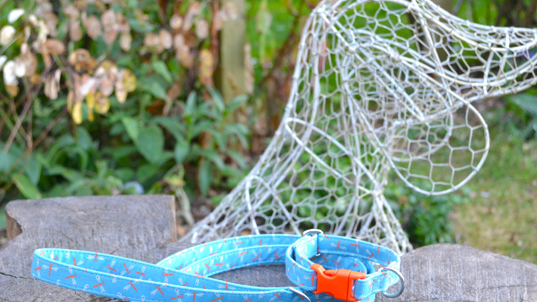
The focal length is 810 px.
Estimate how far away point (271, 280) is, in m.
0.932
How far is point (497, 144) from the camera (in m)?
1.705
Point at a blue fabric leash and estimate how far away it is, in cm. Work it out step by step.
Position in the image: (194, 288)
Opposite edges: (38, 278), (401, 278)
Span in pixels = 401 − 38 = 363 px
Physical span ≈ 38.5 cm
Distance from the camera = focal length × physical span ÷ span in pixels = 810 × 38.5 ÷ 363 = 85.9 cm
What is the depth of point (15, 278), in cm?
91.7
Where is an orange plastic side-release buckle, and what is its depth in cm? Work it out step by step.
Position in the image: (336, 282)
Opposite edges: (311, 268), (352, 286)
Span in pixels = √((352 − 311)² + (286 − 268)²) = 45 px
Physical span ≈ 4.7 cm
Distance from the camera = focal length × physical span ÷ span in pixels = 810 × 4.7 ÷ 45 = 84.6 cm
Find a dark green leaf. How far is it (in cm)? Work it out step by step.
Position in the image: (150, 142)
Opposite edges: (147, 126), (154, 163)
Span in pixels = √((154 − 147)² + (163 − 126)²) = 38 px
Physical span ≈ 6.7 cm
Distance from the camera = focal length × physical span ÷ span in pixels = 810 × 6.7 ÷ 38 = 142.8 cm
